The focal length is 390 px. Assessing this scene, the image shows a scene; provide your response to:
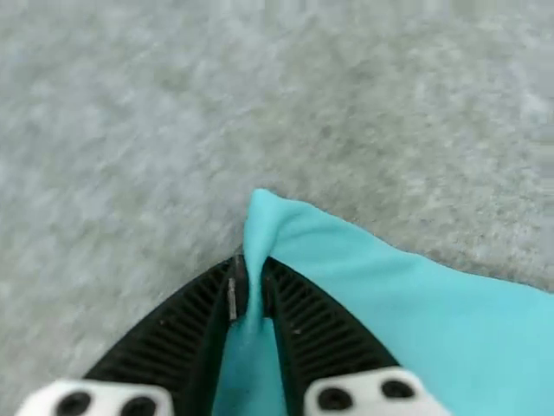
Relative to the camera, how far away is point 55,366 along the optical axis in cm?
13.6

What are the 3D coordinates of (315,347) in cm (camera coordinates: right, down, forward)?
(1.1, 3.2, 8.7)

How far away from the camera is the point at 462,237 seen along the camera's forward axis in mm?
173

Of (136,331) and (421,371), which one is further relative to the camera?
(421,371)

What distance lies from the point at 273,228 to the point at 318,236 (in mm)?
17

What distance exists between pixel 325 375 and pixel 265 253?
2.23 inches

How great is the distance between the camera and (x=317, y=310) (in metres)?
0.099

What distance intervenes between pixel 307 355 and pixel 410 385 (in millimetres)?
21

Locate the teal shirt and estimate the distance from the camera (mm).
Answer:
(389, 303), 136 mm

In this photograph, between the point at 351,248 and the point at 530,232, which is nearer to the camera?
the point at 351,248

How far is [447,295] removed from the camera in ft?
0.457

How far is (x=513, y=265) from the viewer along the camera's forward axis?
0.586 feet

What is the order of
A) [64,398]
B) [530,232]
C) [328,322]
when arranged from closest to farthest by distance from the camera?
[64,398], [328,322], [530,232]

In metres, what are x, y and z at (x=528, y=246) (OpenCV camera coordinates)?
(0.120, 0.019, 0.180)

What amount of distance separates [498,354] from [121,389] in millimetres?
128

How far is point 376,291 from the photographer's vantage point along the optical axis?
137 millimetres

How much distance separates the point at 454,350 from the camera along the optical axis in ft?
0.445

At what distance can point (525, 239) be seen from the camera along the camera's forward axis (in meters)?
0.180
